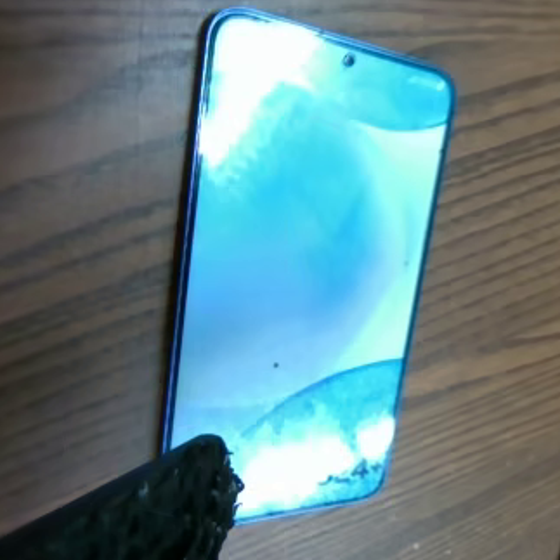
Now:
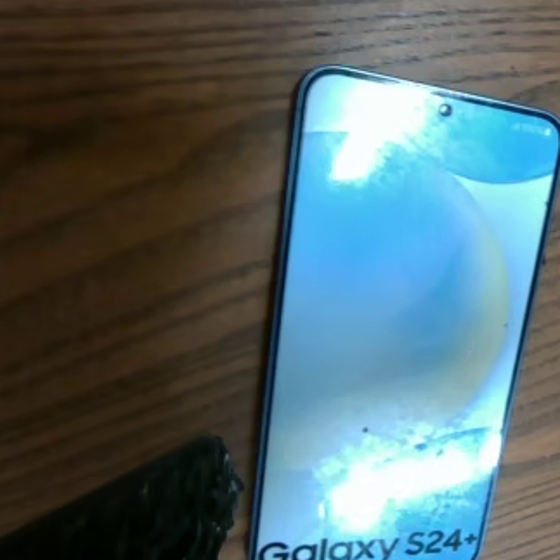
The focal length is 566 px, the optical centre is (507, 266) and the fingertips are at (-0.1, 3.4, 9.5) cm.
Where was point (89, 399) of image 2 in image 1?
out of view
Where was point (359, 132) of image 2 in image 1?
[266, 76]
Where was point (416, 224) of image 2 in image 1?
[323, 168]
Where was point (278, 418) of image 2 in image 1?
[188, 357]
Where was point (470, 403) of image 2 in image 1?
[373, 337]
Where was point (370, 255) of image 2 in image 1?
[279, 197]
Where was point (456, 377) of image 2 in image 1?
[360, 313]
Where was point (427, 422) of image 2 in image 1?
[333, 358]
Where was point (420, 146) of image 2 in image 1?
[325, 93]
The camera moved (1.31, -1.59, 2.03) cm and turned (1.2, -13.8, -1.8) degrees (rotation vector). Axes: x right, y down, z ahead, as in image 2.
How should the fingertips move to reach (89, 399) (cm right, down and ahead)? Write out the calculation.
Same point in image 1: out of view, so can't triangulate
Estimated depth ≈ 15.0 cm
Right of the camera = (x − centre x) × depth ÷ focal length = (89 − 507) × 15.0 ÷ 566 = -11.1 cm
Down from the camera = (y − centre y) × depth ÷ focal length = (399 − 266) × 15.0 ÷ 566 = 3.5 cm
From the fingertips = (right, down, depth) − fingertips = (-11.1, 3.5, 15.0) − (-0.1, 3.4, 9.5) = (-11.0, 0.1, 5.5) cm
Between the fingers? no
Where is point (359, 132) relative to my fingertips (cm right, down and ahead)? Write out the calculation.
Same point in image 1: (266, 76)
Lens distortion: small
Corrected for the turn = (266, 76) rotated by (-1.2, 13.8, 1.8) degrees = (421, 96)
Shift in x = 421 − 359 = 62 px
Pixels from centre = 421 − 507 = -86 px
Depth = (focal length × move right − pixels from centre × move ahead) ÷ shift = (566 × 1.31 − (-86) × 2.03) ÷ 62 = (741.46 − (-174.58)) ÷ 62 = 916.04 ÷ 62 = 14.8 cm
Right of the camera = (x − centre x) × depth ÷ focal length = (359 − 507) × 14.8 ÷ 566 = -3.9 cm
Down from the camera = (y − centre y) × depth ÷ focal length = (132 − 266) × 14.8 ÷ 566 = -3.5 cm
From the fingertips = (right, down, depth) − fingertips = (-3.9, -3.5, 14.8) − (-0.1, 3.4, 9.5) = (-3.8, -6.9, 5.3) cm
Between the fingers? no
